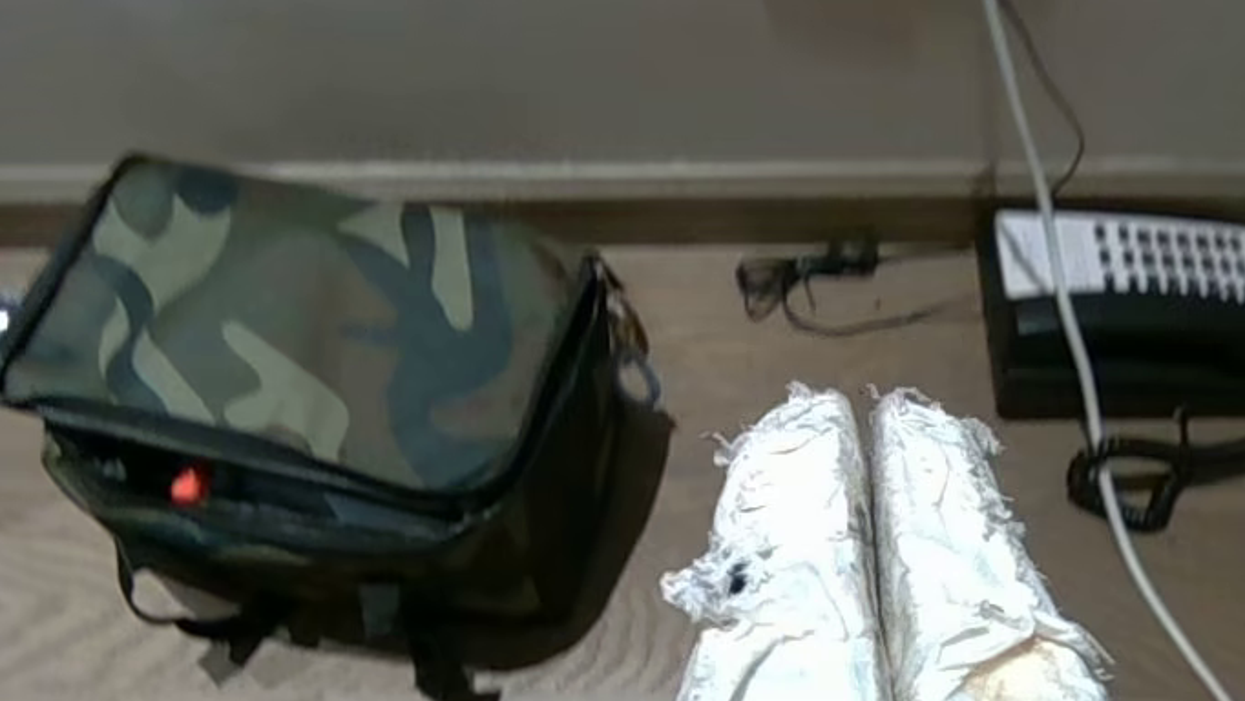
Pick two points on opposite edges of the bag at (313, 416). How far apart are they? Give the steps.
True span: about 30.1 cm
Endpoints: (254, 645), (371, 198)
Apparent span = sqrt((371 - 254)^2 + (645 - 198)^2) = 462 px
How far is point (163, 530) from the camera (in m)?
0.666
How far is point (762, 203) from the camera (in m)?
0.893
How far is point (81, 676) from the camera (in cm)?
76.1
